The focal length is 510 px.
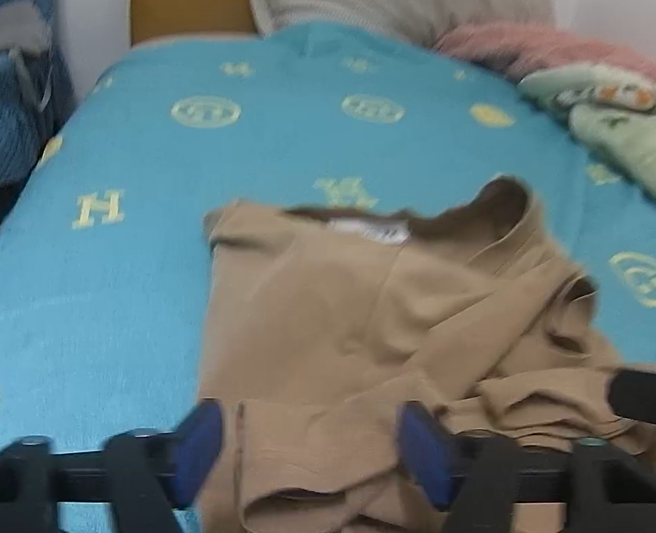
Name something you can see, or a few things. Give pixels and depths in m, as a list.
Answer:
- turquoise sheet (309, 135): 0.511 m
- pink fuzzy blanket (581, 47): 0.697 m

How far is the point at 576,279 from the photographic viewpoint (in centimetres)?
25.2

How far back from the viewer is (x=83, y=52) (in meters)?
1.015

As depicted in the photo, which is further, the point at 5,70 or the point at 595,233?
the point at 5,70

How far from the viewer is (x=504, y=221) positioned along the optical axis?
0.333 m

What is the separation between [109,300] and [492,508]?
0.898ft

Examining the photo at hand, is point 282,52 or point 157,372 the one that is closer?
point 157,372

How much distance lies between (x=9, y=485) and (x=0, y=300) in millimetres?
264

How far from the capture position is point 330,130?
52.9cm

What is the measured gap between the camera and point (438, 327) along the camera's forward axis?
236mm

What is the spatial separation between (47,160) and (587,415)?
522 mm

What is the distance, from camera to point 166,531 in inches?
2.49

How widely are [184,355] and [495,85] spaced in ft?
2.424

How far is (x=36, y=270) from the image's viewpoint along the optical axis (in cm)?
31.0

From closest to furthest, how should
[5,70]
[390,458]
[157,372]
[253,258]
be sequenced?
[390,458] < [157,372] < [253,258] < [5,70]

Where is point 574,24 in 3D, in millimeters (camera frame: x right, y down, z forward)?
(672, -662, 1143)

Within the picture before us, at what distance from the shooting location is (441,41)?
89.8cm

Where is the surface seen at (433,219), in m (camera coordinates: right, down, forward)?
(0.074, -0.033, 0.348)
